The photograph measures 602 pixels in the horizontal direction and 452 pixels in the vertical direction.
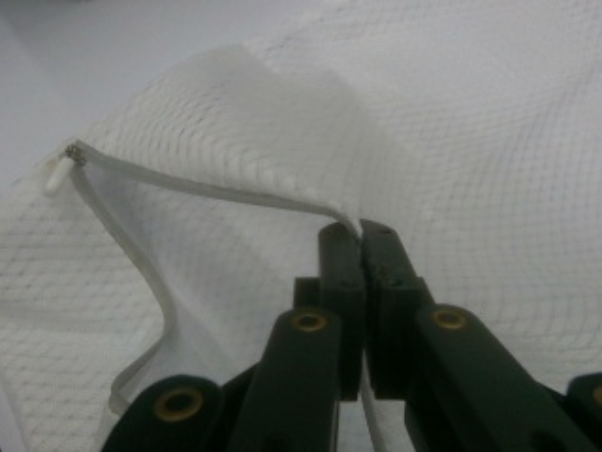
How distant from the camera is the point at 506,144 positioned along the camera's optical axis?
0.213 m

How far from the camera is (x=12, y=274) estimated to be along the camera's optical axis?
180 mm

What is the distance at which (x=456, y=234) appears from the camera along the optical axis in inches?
7.83

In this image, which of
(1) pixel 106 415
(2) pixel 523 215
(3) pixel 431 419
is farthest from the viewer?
(2) pixel 523 215

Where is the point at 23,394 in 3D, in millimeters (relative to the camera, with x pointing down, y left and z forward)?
(69, 114, 171)

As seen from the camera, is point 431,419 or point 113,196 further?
point 113,196

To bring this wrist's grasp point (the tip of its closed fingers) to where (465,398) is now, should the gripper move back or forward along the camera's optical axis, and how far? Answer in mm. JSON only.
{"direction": "back", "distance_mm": 58}

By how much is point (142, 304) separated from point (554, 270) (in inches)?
7.57

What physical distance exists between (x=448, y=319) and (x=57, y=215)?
0.179 m

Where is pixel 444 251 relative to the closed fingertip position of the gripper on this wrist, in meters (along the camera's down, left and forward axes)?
(0.006, -0.057, 0.083)

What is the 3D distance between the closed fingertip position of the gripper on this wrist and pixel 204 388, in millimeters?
62

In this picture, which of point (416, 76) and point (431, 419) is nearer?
point (431, 419)

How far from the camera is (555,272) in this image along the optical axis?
0.624 feet

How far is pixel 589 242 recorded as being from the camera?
0.196 metres

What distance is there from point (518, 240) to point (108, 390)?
199mm

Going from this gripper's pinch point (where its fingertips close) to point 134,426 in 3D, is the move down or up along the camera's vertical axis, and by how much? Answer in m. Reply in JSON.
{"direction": "down", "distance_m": 0.019}

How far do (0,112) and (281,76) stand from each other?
14.9 cm

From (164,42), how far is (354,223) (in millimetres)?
182

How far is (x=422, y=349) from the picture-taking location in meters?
0.068

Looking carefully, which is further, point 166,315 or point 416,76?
point 416,76

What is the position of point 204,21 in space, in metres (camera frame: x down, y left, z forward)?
(-0.118, 0.056, 0.238)

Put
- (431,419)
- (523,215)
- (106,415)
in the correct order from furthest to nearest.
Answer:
(523,215) > (106,415) > (431,419)

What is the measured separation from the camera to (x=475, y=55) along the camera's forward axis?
23.1cm

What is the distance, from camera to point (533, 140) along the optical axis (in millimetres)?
213

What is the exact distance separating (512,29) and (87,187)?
24.9 cm

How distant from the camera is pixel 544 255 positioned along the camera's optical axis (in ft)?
0.637

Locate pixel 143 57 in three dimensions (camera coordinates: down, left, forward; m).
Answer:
(-0.094, 0.087, 0.230)
